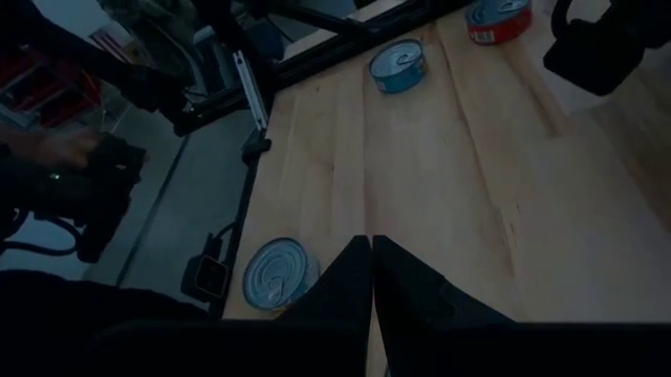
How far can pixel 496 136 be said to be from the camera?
0.385 meters

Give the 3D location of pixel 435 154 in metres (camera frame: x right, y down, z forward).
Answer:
(0.121, -0.043, 0.413)

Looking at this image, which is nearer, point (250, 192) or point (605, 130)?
point (605, 130)

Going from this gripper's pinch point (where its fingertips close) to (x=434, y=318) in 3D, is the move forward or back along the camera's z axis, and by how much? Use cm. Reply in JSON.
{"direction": "back", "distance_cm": 5.2}

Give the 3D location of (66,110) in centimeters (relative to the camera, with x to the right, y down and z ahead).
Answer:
(-300.3, -88.2, 373.7)

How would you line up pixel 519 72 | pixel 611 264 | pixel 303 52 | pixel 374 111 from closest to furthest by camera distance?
pixel 611 264 → pixel 519 72 → pixel 374 111 → pixel 303 52

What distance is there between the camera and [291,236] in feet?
1.468

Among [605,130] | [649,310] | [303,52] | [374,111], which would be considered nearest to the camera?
[649,310]

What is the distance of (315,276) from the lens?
0.377m

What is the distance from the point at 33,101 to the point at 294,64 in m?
4.449

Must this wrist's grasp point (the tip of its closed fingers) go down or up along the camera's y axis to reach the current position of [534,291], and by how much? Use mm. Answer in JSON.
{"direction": "down", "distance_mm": 65}

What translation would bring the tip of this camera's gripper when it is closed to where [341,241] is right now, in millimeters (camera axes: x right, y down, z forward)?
(-5, 43, 294)

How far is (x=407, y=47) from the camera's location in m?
0.511

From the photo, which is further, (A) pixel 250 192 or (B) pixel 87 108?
(B) pixel 87 108

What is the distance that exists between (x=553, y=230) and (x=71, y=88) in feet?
15.162

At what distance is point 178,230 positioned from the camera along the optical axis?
7.258 feet

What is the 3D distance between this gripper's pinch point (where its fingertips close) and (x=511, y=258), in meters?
0.244

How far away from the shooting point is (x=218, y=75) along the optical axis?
1.795 meters

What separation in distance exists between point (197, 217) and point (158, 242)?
33.1 cm

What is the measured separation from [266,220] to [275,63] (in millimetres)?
394

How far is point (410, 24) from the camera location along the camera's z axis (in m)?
0.604

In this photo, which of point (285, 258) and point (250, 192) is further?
point (250, 192)

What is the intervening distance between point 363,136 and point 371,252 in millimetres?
419

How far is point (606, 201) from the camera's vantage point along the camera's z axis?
0.951ft

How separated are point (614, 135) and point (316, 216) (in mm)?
330

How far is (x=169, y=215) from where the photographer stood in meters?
2.391

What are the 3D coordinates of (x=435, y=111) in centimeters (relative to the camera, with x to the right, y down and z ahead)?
(13.4, -10.5, 45.6)
